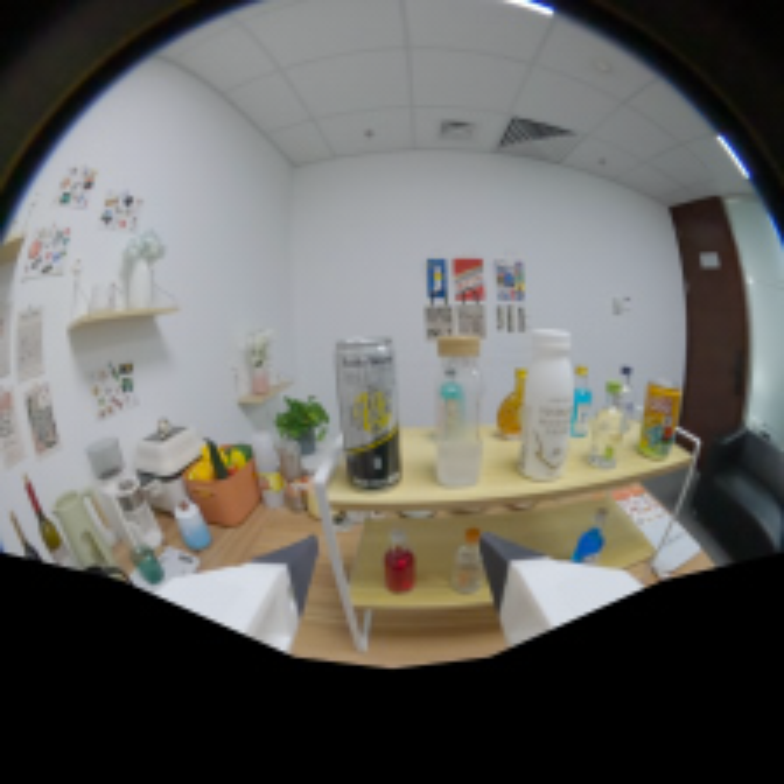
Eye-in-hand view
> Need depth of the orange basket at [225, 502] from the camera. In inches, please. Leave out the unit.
25.8
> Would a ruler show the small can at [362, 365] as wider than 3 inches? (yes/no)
no
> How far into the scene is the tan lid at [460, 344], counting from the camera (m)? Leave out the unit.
0.256
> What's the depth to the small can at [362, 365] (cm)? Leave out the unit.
25.3
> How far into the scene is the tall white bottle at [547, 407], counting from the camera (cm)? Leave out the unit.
25.7
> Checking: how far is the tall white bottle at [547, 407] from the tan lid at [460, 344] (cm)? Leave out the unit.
10.2
